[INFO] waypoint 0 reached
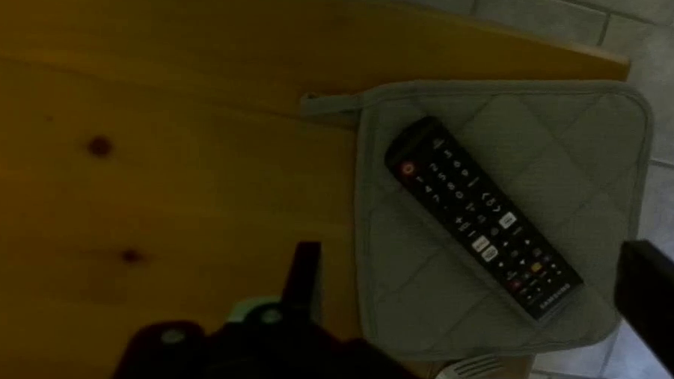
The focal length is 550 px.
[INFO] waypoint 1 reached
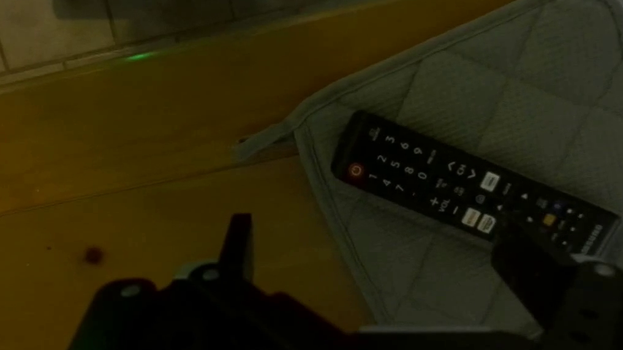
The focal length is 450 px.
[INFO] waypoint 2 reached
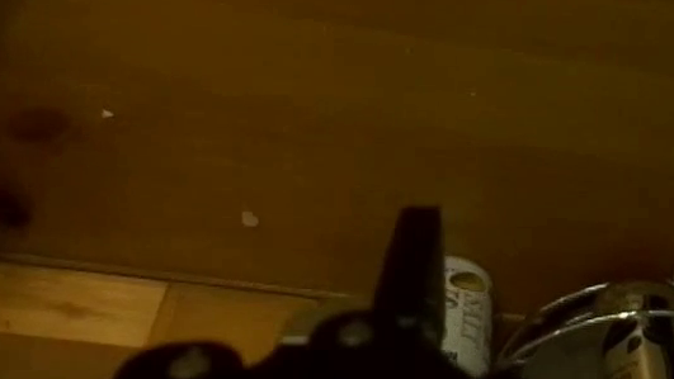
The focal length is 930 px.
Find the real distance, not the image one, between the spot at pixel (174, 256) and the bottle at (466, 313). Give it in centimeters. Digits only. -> 14.0
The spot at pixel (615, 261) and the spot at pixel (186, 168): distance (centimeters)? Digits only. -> 19.9
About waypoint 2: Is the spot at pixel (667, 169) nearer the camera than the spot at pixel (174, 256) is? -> yes
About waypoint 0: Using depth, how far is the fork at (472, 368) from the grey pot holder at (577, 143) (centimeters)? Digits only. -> 19.2
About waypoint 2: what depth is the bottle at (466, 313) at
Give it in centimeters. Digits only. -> 43.1
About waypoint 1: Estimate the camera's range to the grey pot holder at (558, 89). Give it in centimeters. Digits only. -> 29.0
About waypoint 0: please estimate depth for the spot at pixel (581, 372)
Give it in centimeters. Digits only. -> 147.5
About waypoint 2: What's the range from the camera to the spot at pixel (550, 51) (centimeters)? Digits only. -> 36.1
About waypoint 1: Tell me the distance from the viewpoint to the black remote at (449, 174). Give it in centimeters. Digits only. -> 27.4
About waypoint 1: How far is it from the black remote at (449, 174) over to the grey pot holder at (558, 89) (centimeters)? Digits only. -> 9.2
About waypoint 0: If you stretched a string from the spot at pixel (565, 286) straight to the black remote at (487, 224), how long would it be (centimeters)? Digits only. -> 8.1
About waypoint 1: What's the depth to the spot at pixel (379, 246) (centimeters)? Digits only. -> 30.5
